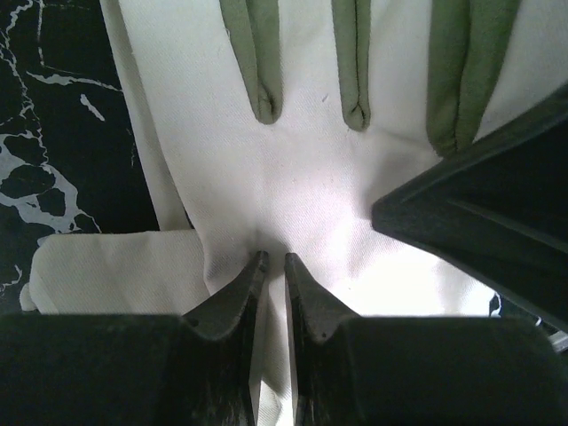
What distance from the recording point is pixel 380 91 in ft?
0.447

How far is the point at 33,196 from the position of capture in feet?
0.414

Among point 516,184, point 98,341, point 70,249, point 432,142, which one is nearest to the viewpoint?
point 98,341

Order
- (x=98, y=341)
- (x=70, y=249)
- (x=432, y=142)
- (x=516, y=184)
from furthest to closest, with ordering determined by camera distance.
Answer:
(x=432, y=142) → (x=70, y=249) → (x=516, y=184) → (x=98, y=341)

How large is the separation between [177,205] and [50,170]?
4.7 cm

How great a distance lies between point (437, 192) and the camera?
0.110 metres

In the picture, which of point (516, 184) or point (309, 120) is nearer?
point (516, 184)

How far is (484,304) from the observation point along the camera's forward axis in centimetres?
18.2

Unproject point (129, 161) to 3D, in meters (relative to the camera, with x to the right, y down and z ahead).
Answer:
(-0.056, -0.021, 0.132)

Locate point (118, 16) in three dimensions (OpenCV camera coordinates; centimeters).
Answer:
(-5.5, -6.9, 11.9)

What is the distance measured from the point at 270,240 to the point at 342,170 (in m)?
0.041

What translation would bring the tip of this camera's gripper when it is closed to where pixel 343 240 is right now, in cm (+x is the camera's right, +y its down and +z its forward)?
(2.9, -0.8, 0.0)

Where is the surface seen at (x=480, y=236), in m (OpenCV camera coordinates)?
(0.064, 0.006, 0.109)

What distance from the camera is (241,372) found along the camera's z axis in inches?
2.54

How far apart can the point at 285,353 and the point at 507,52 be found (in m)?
0.143

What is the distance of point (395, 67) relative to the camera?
0.442 feet

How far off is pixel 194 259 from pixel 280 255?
0.035 metres

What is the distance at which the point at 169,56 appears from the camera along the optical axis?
0.119m

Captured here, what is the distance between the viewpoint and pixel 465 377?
0.099 ft

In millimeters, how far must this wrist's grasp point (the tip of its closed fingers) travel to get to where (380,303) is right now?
56

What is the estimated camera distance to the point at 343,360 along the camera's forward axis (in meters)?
0.036

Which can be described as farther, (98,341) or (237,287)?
(237,287)

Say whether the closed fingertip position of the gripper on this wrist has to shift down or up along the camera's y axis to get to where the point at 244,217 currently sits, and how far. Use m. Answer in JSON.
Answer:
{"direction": "up", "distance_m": 0.018}

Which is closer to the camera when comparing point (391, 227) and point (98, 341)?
point (98, 341)

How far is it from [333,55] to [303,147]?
3.5 centimetres

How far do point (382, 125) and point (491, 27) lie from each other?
47 millimetres

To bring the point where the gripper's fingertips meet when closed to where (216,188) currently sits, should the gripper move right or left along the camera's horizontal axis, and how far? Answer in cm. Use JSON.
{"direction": "left", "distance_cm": 2.2}
